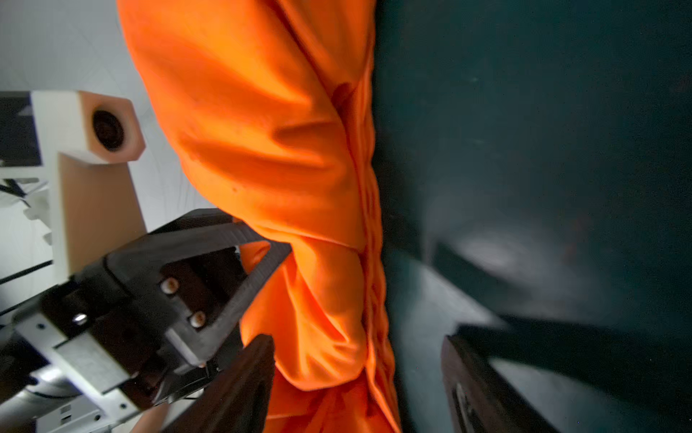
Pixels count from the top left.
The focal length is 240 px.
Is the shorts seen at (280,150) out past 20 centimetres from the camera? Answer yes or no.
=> No.
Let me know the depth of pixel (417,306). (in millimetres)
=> 111 millimetres.
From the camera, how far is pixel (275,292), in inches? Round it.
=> 5 inches.
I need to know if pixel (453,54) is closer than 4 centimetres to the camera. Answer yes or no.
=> No.
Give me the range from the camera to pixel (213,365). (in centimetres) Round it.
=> 37 centimetres.
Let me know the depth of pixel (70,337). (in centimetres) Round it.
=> 10 centimetres.
